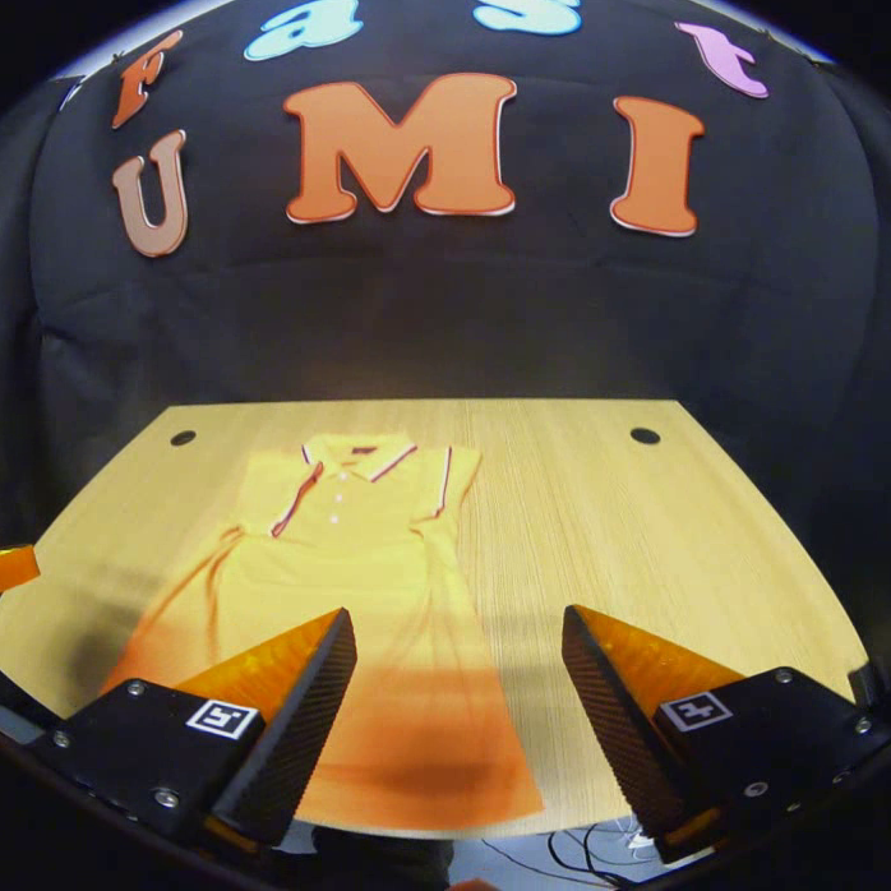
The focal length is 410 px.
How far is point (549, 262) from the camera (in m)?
0.56
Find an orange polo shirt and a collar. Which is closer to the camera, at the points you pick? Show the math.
Orange polo shirt: pixel (333, 541), depth: about 42.6 cm
Collar: pixel (327, 446), depth: about 60.5 cm
Comparison: 42.6 < 60.5
Closer: orange polo shirt
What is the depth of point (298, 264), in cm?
56.9
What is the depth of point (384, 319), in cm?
64.2
